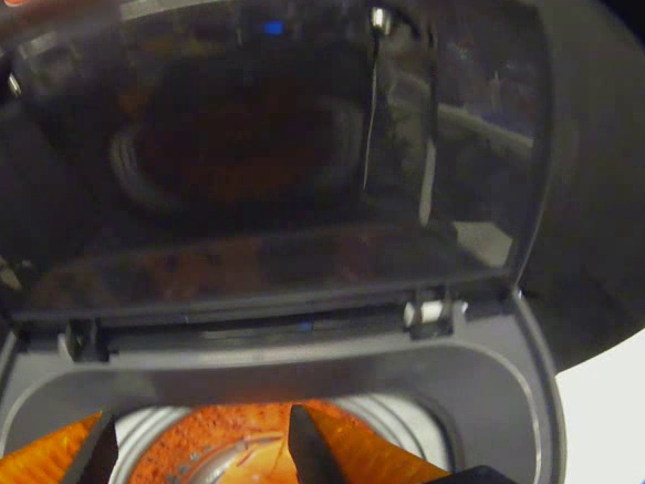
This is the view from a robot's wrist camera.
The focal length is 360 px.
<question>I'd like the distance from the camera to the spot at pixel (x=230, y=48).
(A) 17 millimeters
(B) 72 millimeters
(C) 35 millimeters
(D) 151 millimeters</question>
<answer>(D)</answer>
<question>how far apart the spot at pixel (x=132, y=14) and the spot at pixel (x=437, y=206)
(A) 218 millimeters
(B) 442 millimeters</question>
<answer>(A)</answer>
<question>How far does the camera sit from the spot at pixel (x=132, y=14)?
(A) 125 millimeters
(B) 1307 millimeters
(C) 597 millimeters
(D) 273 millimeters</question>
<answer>(A)</answer>
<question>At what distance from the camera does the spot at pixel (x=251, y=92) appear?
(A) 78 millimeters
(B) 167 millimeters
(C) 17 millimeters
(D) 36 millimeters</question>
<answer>(B)</answer>
